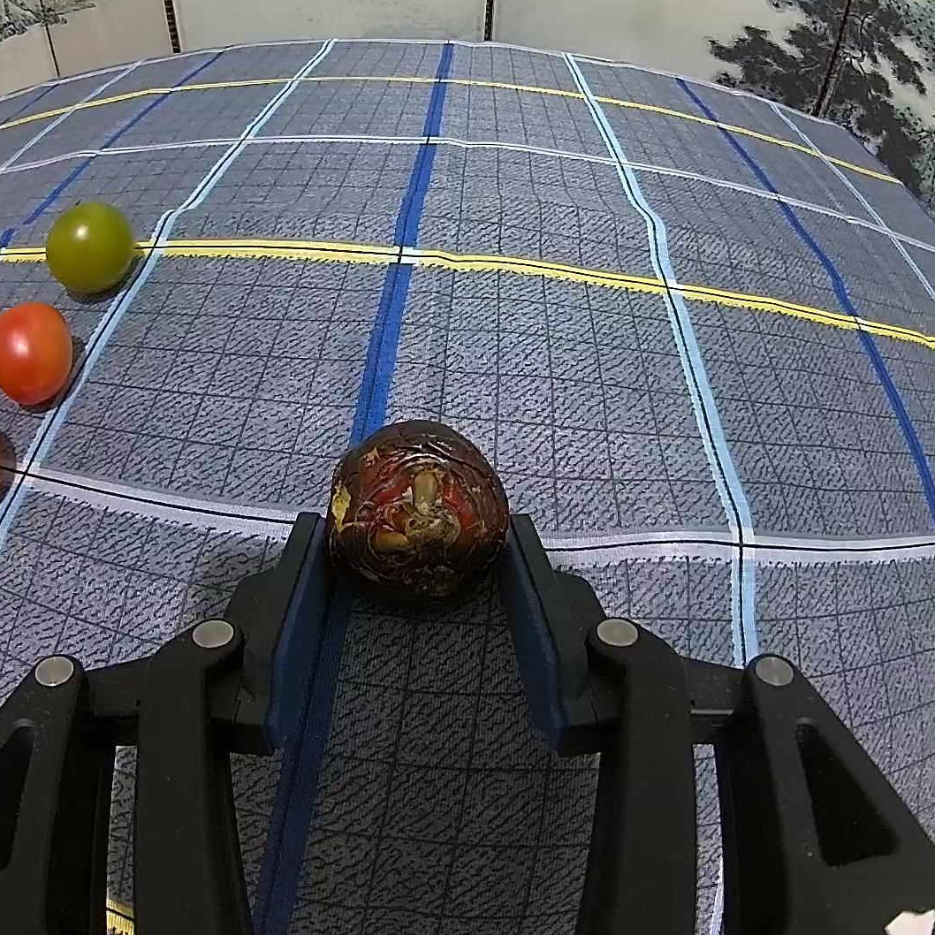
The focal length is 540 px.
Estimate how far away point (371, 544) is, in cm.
10.2
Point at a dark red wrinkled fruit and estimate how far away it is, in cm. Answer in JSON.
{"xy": [417, 512], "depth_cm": 10.0}
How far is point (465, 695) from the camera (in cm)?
10.3
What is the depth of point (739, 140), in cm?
30.3
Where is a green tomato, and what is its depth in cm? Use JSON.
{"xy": [88, 240], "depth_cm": 16.9}
